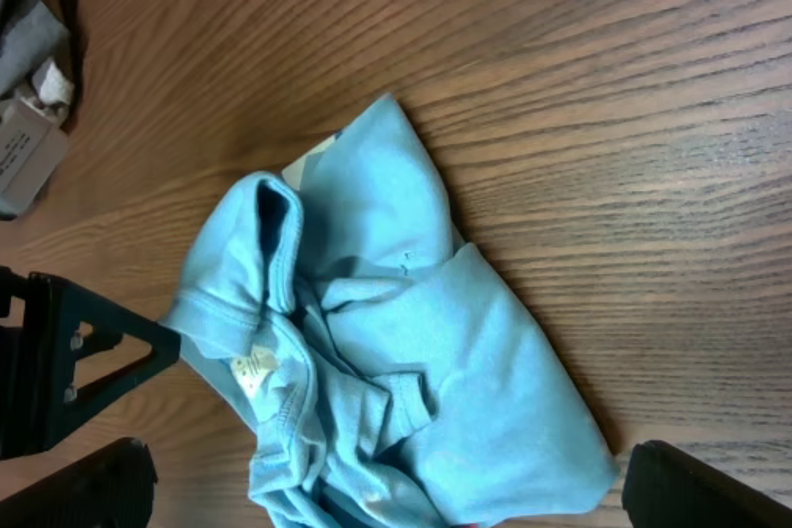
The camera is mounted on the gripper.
the blue cloth at 367,343 z-depth - 23.3 centimeters.
lateral correction for the blue cloth at 367,343 - Left.
